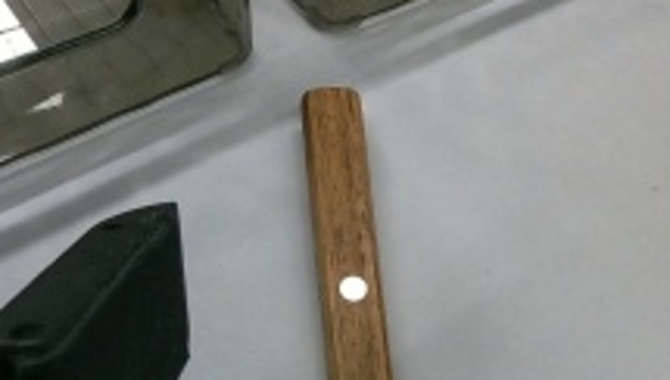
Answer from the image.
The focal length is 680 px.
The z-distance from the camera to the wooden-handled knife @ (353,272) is 0.155 metres.
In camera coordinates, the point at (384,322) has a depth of 0.149 metres.
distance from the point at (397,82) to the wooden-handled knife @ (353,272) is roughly 0.075 metres
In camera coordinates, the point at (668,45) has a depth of 0.226 metres.
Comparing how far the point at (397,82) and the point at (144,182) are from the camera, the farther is the point at (397,82).
